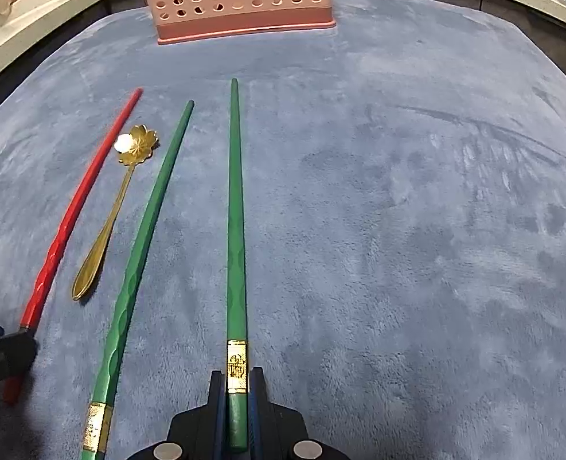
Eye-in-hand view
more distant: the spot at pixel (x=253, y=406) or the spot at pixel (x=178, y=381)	the spot at pixel (x=178, y=381)
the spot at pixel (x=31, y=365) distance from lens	0.125 m
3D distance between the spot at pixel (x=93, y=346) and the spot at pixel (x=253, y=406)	0.082 m
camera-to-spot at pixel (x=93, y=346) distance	0.130 m
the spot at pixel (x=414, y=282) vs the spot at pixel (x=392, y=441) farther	the spot at pixel (x=414, y=282)
